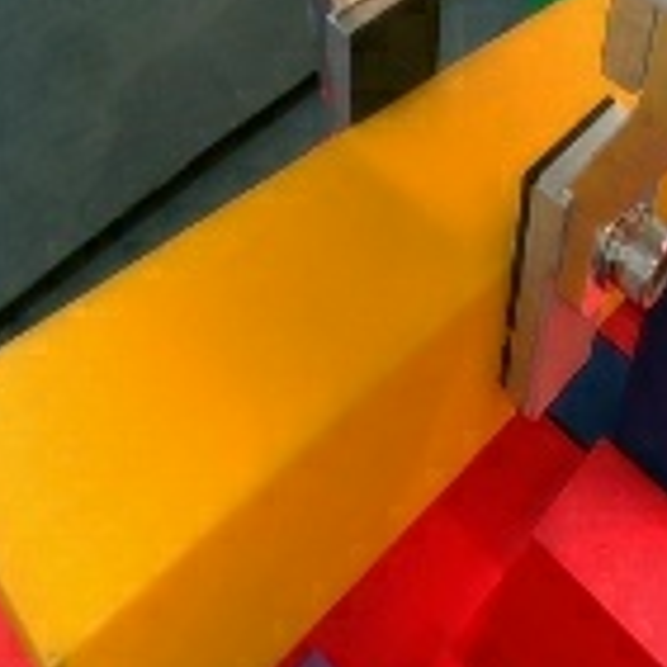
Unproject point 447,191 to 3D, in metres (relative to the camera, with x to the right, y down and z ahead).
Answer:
(0.019, -0.018, 0.127)

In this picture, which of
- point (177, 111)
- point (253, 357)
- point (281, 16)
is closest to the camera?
point (253, 357)

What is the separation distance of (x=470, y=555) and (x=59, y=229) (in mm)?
216

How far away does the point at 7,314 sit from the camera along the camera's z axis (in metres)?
0.33

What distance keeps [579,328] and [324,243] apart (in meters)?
0.05

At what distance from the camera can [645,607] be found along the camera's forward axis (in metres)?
0.18

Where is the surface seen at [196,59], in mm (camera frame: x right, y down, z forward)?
(-62, -94, 362)

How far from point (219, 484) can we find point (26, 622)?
0.02 meters

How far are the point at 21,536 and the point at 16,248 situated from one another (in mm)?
260

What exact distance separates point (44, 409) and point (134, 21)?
0.917 feet

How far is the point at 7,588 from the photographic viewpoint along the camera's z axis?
0.08 meters

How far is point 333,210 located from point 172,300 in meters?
0.03

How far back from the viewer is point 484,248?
0.12 m

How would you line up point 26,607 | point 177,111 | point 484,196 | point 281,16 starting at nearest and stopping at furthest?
1. point 26,607
2. point 484,196
3. point 177,111
4. point 281,16

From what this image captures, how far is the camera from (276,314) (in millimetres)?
108

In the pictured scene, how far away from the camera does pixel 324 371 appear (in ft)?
0.34

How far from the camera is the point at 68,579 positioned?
0.274ft

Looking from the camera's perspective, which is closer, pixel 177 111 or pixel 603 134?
pixel 603 134

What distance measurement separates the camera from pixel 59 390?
99 mm

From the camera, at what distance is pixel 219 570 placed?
3.65 inches

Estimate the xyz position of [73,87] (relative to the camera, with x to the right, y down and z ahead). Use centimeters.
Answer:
(-10.9, -7.7, 33.7)

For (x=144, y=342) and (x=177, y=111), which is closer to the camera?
(x=144, y=342)
